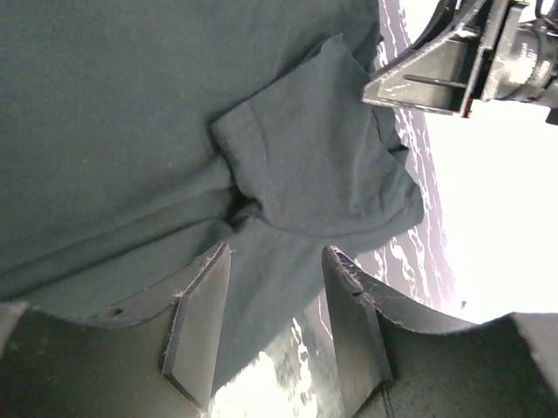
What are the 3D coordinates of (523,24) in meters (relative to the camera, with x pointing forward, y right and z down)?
(0.274, 0.198, -0.153)

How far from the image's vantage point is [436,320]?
0.222 ft

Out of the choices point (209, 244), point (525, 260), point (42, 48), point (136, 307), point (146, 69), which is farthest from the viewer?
point (525, 260)

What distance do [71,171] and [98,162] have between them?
0.044ft

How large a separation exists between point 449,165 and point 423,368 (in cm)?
58.0

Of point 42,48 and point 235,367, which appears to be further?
point 235,367

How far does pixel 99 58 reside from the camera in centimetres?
17.1

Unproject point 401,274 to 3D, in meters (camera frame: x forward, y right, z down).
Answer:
(0.432, 0.154, 0.080)

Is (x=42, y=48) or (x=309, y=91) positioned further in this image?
(x=309, y=91)

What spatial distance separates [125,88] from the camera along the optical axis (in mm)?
181

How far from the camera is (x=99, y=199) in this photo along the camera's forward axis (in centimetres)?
17.0

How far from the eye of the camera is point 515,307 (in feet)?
2.072

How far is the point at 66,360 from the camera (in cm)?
3.9

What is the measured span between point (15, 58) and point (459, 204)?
61.6 centimetres

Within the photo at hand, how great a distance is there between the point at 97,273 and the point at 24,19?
0.119m

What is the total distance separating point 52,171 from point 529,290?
2.375 feet

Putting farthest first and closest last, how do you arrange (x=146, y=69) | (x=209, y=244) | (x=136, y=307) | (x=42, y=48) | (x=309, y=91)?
(x=309, y=91) → (x=209, y=244) → (x=146, y=69) → (x=42, y=48) → (x=136, y=307)

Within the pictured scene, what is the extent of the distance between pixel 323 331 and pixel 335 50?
250 millimetres

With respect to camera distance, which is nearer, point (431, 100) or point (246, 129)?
point (246, 129)

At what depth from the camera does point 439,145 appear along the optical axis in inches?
21.38

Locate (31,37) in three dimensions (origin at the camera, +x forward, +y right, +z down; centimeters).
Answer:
(15.0, -11.1, -7.8)

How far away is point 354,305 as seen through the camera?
0.087 metres

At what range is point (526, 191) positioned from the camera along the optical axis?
52.0 cm
